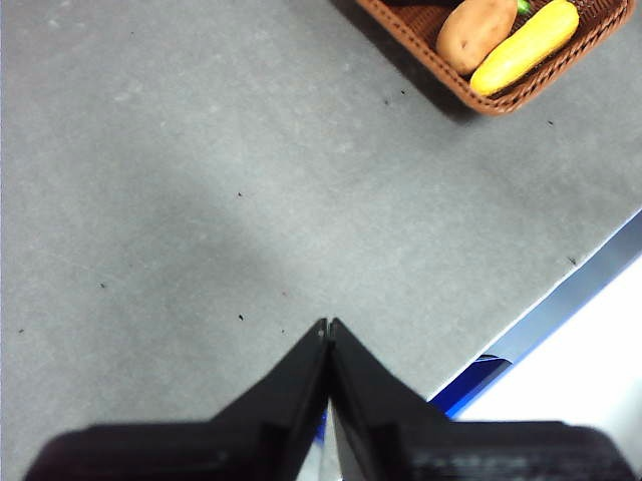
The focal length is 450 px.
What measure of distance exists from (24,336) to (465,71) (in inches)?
18.67

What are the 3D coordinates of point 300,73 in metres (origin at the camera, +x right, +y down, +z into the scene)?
(-0.031, -0.186, 0.505)

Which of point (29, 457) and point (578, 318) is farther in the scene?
point (578, 318)

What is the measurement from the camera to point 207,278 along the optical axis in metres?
0.412

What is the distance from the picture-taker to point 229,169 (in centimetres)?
45.6

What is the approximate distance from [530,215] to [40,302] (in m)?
0.461

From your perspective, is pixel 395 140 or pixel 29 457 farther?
pixel 395 140

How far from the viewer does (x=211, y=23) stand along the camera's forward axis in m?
0.524

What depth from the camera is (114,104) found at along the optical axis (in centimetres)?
47.5

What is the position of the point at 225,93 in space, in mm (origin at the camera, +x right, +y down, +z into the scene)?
(-111, -159, 490)

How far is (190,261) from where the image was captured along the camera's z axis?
1.368 ft

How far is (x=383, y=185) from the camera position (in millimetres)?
461

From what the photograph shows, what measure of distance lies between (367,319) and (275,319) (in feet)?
0.270

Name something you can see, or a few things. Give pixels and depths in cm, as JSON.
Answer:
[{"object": "basket", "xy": [480, 100], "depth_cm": 43.6}, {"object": "potato", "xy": [474, 30], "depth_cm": 45.3}]

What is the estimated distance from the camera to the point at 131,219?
0.429 meters

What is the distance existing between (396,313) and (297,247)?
0.110 m

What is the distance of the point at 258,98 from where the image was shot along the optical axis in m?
0.490
